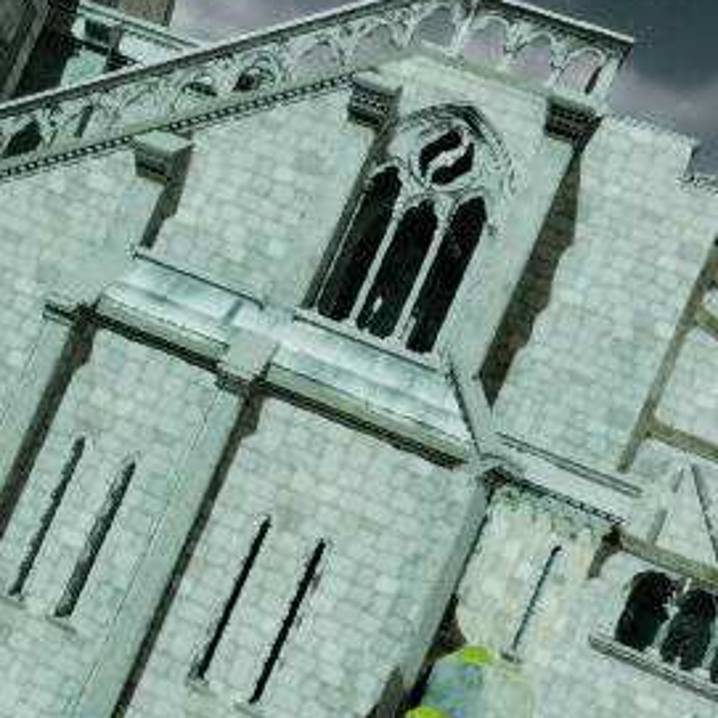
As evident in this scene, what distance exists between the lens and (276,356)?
14.2m

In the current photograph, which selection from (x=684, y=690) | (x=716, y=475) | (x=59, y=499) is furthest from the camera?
(x=716, y=475)

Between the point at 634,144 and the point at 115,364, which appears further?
the point at 634,144

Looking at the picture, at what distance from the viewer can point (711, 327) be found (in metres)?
19.3

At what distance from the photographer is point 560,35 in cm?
1702

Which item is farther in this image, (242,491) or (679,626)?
(679,626)

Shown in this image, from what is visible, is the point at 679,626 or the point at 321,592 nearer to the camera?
the point at 321,592

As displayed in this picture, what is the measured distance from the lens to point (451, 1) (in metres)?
17.1

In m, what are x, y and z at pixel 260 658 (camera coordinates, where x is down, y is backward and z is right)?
(4.80, -12.94, -1.55)

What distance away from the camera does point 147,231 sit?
1559 centimetres

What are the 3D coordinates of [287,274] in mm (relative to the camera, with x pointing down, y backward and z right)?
(-1378, -15294, -1331)

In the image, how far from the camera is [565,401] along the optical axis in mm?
18081

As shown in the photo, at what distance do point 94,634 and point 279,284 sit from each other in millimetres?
6798

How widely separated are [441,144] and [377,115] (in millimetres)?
3061

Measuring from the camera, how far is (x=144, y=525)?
13.4 metres

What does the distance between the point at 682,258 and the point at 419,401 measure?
751 centimetres

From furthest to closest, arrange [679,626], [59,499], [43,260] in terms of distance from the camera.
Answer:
[679,626] > [43,260] > [59,499]

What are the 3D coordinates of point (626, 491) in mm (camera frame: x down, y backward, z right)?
(2645, -16956, 4930)

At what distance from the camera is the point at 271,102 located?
16505 millimetres

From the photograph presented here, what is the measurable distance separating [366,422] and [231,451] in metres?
2.24

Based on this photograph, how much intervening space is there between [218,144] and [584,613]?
11618 mm

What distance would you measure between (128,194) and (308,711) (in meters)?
9.55

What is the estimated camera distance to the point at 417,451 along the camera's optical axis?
13950mm
